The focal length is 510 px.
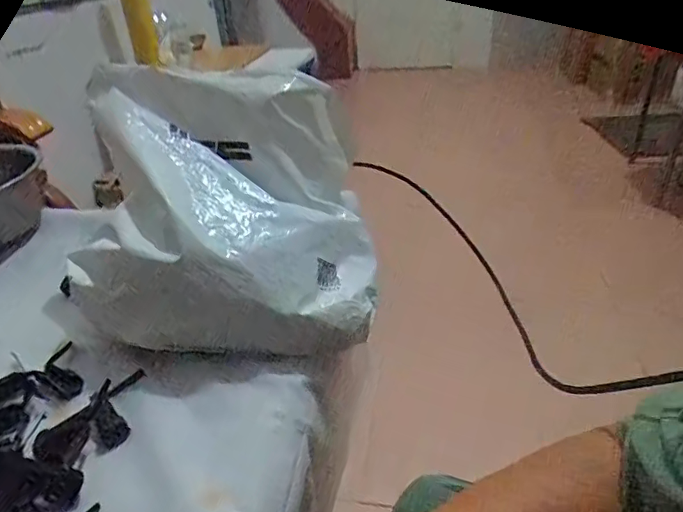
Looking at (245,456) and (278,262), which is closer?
(245,456)

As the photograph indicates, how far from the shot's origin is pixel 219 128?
566 mm

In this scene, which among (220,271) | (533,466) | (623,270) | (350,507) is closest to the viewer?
(533,466)

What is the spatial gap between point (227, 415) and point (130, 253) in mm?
162

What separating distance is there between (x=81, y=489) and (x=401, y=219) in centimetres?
47.9

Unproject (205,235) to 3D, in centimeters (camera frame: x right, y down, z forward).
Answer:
(-11.9, -1.8, 44.4)

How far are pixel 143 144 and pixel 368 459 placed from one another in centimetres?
69.8

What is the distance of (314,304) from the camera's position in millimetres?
460

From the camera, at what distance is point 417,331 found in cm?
88.1

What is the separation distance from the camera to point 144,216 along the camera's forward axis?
457mm

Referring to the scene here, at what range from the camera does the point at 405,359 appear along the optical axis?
912 mm

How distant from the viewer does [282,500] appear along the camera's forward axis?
36.6 cm

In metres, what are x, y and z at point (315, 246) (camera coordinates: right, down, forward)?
(-0.025, -0.009, 0.487)

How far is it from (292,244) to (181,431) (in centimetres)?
18.5

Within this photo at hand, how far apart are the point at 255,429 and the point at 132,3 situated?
1923 mm

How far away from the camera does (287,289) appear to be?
45.3 centimetres

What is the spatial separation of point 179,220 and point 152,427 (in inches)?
6.71

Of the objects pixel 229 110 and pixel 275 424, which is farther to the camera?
pixel 229 110

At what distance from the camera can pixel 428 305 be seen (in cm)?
83.8

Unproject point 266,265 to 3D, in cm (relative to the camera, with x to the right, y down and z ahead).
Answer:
(-6.6, 0.8, 45.0)

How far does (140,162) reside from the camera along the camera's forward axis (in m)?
0.476

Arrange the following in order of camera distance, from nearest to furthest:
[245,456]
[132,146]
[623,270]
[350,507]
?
[245,456] < [132,146] < [623,270] < [350,507]

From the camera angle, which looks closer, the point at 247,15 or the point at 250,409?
the point at 250,409
